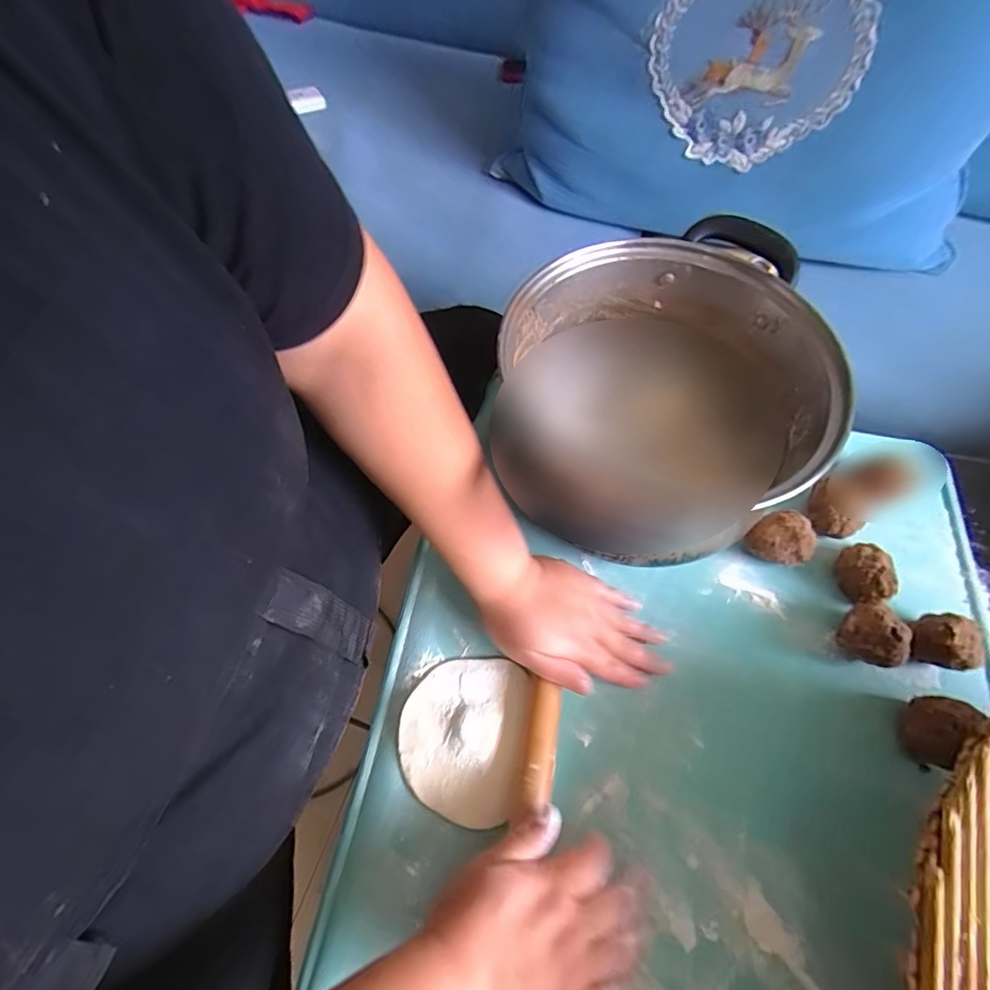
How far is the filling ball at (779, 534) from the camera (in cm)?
45.2
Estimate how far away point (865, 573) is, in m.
0.42
